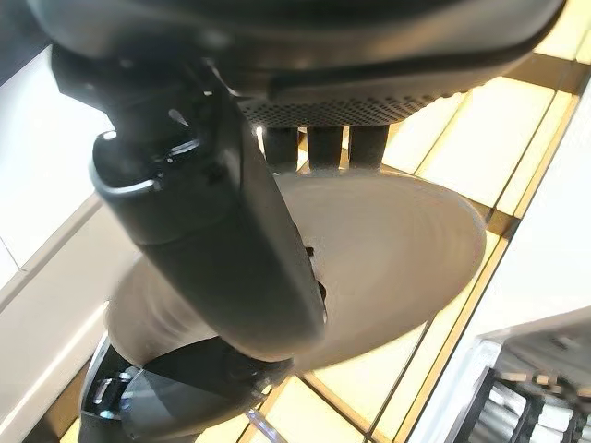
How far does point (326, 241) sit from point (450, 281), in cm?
Best guess: 10.1 cm.
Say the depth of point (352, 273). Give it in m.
I'd estimate 0.162 m.
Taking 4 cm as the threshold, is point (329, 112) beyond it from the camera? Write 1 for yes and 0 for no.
1
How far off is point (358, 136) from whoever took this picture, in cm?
Approximately 11.6 cm.
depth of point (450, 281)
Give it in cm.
I'd estimate 18.4 cm.
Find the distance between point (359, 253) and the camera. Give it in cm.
Approximately 15.1 cm.
